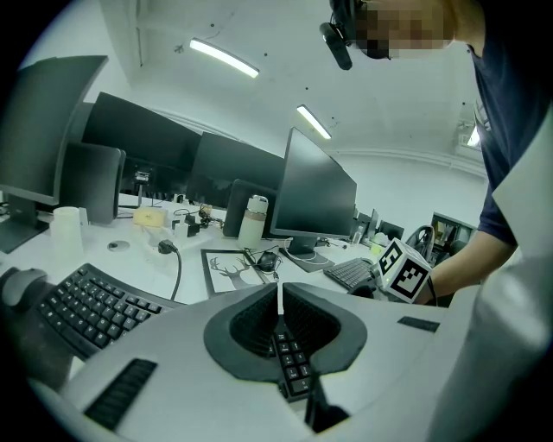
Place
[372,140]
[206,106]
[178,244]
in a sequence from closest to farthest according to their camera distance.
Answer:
[178,244] → [206,106] → [372,140]

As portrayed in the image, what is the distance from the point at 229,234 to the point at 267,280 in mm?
276

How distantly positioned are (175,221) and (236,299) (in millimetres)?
448

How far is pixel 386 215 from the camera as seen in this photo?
262.2cm

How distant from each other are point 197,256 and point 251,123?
3.689 meters

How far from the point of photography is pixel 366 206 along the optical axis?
297.9cm

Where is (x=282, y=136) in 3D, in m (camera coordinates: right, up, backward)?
(0.149, 2.498, -3.518)

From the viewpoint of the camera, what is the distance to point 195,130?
220.9 cm

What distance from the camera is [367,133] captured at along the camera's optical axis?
9.029 feet

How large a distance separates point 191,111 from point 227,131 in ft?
3.054

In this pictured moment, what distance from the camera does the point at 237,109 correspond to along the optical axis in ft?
8.382

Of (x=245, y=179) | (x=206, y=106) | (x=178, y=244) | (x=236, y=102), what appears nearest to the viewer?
(x=178, y=244)

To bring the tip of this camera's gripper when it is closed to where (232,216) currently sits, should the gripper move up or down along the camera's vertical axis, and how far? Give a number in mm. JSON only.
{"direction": "up", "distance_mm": 68}

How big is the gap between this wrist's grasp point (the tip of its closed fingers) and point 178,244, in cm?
34.5

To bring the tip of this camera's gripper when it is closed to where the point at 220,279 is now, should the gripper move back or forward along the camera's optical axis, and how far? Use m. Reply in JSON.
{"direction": "forward", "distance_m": 0.163}

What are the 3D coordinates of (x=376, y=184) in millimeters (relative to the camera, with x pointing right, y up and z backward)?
(2552, 922, -2828)

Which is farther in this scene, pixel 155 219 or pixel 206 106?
pixel 206 106

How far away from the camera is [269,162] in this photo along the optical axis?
70.1 centimetres

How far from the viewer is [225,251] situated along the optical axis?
1.333 ft

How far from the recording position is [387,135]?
2.464 m

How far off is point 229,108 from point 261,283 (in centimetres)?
370.9

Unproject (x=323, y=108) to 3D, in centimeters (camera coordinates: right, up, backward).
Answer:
(112.8, 272.1, -249.6)

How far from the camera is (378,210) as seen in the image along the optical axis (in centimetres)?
275.7

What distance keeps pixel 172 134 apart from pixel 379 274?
0.915 metres

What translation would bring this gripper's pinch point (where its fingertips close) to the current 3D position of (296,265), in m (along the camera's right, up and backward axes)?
(0.067, -0.120, -0.366)

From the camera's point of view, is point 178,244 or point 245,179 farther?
point 245,179
